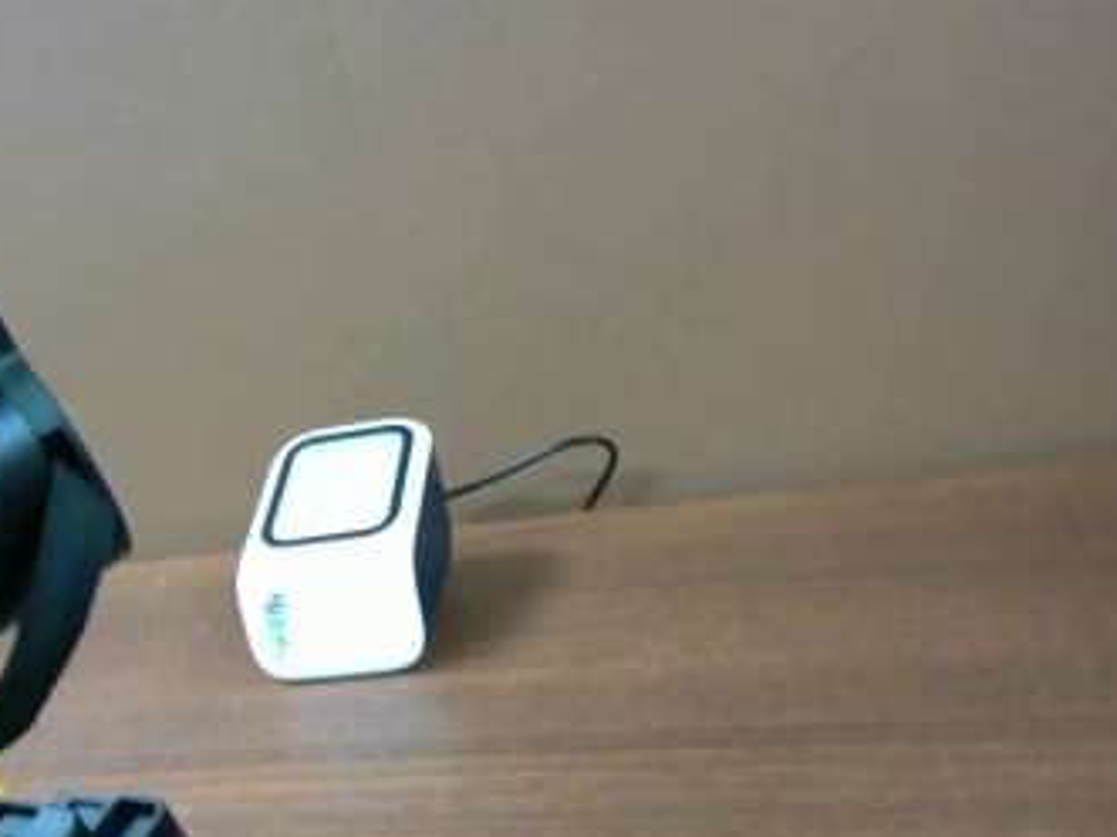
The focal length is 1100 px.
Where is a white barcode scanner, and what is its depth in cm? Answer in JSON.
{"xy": [349, 541], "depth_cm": 52.0}
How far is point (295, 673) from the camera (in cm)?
53.4
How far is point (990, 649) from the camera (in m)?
0.44
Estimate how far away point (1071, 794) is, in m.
0.36
